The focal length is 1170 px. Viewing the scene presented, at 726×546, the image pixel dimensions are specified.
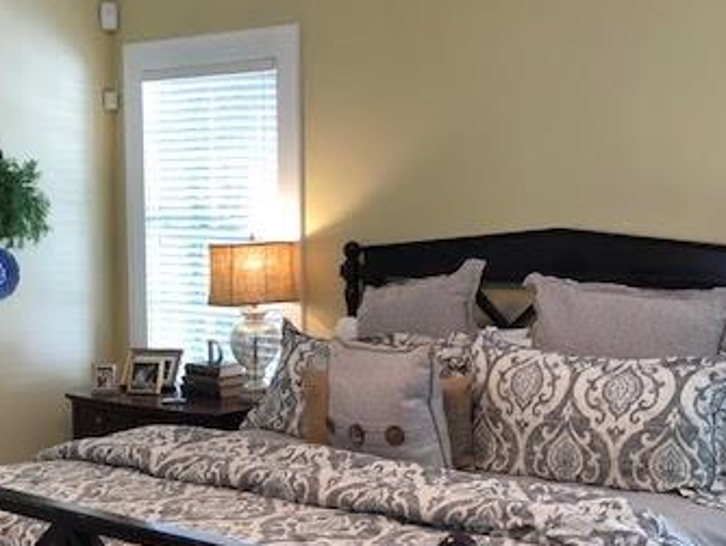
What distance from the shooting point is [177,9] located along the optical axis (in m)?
5.03

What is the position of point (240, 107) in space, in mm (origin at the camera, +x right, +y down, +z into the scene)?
(-490, -662, 4817)

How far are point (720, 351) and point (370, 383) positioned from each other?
100 cm

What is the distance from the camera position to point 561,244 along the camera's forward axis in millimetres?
3862

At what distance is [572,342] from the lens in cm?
339

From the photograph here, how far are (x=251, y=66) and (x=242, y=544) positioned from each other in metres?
3.00

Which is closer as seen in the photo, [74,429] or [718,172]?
[718,172]

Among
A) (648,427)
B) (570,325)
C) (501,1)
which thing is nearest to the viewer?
(648,427)

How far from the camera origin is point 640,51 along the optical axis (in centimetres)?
371

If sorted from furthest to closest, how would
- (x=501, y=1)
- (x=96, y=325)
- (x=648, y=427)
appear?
(x=96, y=325) → (x=501, y=1) → (x=648, y=427)

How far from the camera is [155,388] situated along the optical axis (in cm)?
460

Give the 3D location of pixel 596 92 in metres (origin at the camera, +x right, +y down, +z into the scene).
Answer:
(0.76, -0.59, 3.81)

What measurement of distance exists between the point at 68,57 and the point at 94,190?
56 centimetres

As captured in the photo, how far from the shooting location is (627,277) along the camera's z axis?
370 centimetres

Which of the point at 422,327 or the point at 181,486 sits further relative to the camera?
the point at 422,327

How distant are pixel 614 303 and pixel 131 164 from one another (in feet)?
8.35

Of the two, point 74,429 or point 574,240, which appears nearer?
point 574,240

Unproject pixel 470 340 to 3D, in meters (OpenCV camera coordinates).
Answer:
(0.32, 0.20, 3.49)

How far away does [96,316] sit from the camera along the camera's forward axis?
17.2 feet

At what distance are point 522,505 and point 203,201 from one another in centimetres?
287

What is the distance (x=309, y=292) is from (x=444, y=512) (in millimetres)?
2272

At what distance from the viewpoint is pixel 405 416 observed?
123 inches

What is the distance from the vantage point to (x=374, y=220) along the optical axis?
4.44 metres
